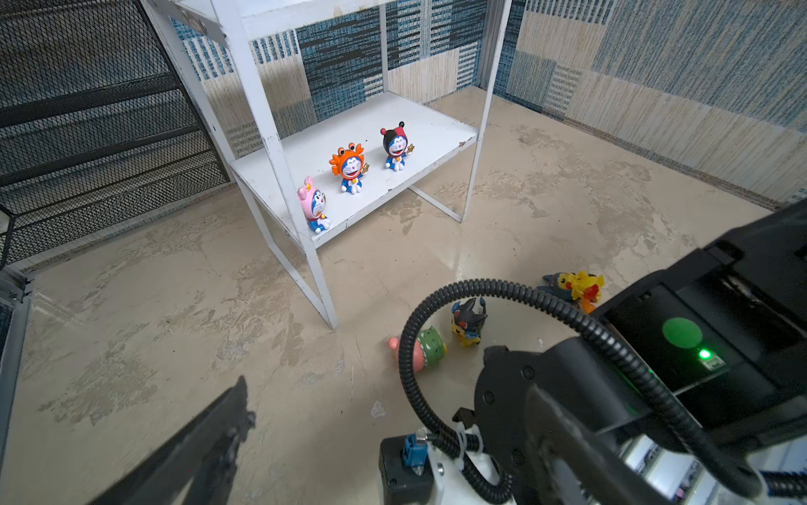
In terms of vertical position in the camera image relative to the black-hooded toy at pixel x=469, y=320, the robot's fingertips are further down.
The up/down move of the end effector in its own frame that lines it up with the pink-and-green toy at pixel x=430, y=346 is 166 millimetres down.
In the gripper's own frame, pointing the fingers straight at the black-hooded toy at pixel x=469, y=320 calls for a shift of 100 millimetres right and 138 millimetres down.
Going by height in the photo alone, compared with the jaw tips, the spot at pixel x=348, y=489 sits lower.
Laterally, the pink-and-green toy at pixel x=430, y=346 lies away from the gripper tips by 54 millimetres right.
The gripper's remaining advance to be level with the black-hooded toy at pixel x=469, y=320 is 199 millimetres.
